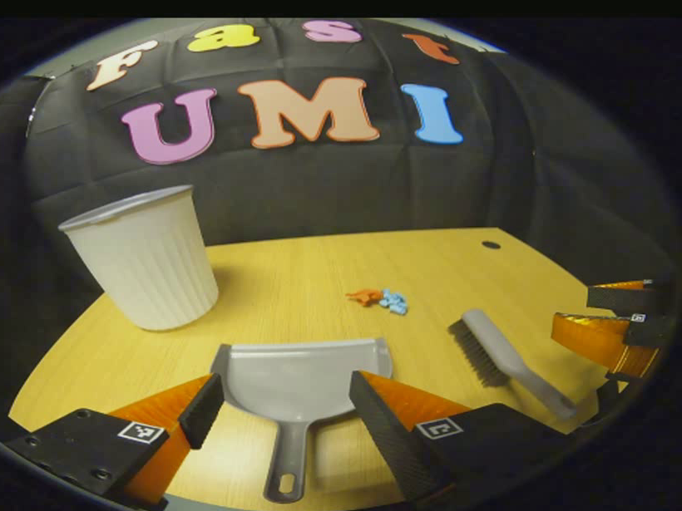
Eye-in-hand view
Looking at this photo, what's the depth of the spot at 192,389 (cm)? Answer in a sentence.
The range from the camera to the spot at 192,389 is 9.4 cm.

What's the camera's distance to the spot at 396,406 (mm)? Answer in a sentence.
The camera is separated from the spot at 396,406 by 92 mm.

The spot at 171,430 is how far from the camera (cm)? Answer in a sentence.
The spot at 171,430 appears at a camera distance of 5.8 cm.

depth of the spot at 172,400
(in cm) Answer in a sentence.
From the viewpoint of this photo, the spot at 172,400 is 7.9 cm away.

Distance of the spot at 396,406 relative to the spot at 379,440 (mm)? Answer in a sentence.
As the crow flies, the spot at 379,440 to the spot at 396,406 is 18 mm.

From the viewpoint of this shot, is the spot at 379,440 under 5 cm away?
no

